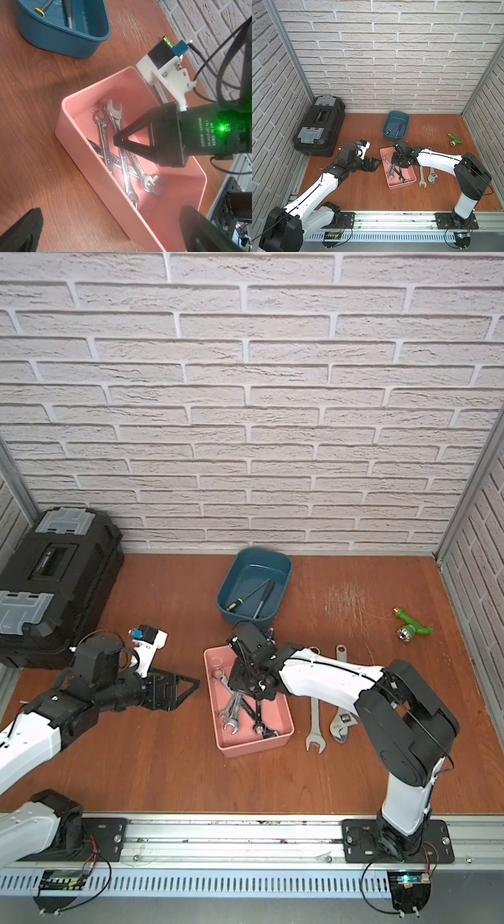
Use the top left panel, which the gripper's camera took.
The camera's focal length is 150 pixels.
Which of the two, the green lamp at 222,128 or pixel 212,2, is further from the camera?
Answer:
Pixel 212,2.
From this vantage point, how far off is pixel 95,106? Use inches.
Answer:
10.9 in.
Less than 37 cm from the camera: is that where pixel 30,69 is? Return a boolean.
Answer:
True
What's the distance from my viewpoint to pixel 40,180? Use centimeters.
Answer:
18.9 cm.
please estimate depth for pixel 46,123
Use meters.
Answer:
0.216 m.
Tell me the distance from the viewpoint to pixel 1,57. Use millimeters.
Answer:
206 mm.
